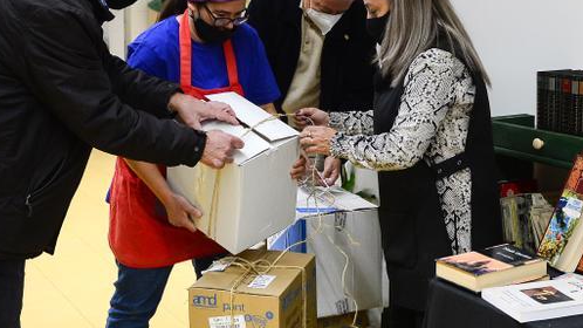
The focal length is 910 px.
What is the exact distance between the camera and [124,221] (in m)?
2.98

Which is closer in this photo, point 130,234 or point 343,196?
point 130,234

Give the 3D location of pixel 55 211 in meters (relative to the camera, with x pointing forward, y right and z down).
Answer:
(2.51, -0.61, 0.12)

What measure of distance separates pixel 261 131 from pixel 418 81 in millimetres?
485

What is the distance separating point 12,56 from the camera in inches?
92.5

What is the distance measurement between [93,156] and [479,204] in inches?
272

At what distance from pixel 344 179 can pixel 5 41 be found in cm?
209

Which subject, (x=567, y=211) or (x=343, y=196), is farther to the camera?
(x=343, y=196)

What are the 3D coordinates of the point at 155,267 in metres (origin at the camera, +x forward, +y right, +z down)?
(3.02, -0.42, 0.32)

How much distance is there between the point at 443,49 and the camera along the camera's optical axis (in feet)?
8.99

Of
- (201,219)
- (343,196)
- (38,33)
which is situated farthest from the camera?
(343,196)

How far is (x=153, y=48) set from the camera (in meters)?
2.98

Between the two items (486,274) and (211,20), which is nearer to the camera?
(486,274)

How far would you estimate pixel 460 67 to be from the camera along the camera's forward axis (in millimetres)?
2702

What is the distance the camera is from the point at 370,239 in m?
3.70

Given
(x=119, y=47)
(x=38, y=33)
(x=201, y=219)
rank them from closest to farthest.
(x=38, y=33) < (x=201, y=219) < (x=119, y=47)

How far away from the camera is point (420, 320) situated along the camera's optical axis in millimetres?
3029

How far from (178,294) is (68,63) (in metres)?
2.79

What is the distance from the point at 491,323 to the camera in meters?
2.29

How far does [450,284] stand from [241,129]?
747 millimetres

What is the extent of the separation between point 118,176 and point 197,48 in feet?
1.58

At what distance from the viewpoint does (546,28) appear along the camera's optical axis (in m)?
3.34

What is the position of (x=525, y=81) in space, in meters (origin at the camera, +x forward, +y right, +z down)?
(3.49, 0.91, -0.32)
